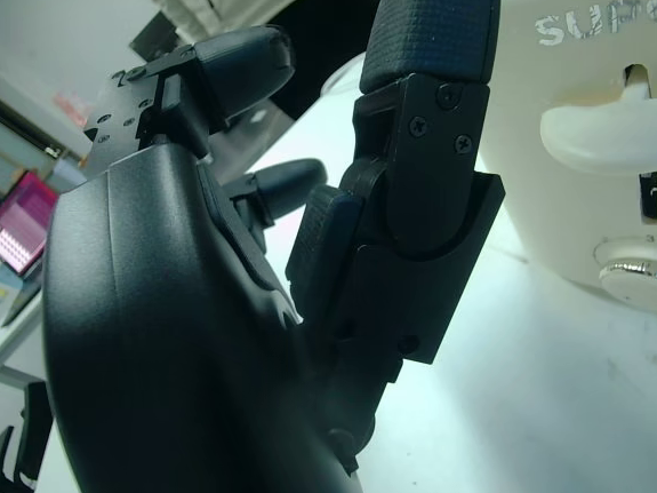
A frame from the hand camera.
Looking through the camera, the small round dial near (641, 273) is about 4.1 inches away.
The picture puts pixel (409, 421) at a depth of 6.7 inches.
In the real scene, pixel (502, 276) and the small round dial near (641, 273) are separated by 3.1 inches, point to point.
The range from the camera to pixel (130, 13) is 81.4 inches.
The camera is separated from pixel (599, 395) by 5.3 inches.
The distance from the camera to pixel (79, 42) is 83.8 inches.
Along the camera's viewing axis, pixel (635, 162) is 2.5 inches out.
The distance between the lens and pixel (502, 276) is 7.1 inches.
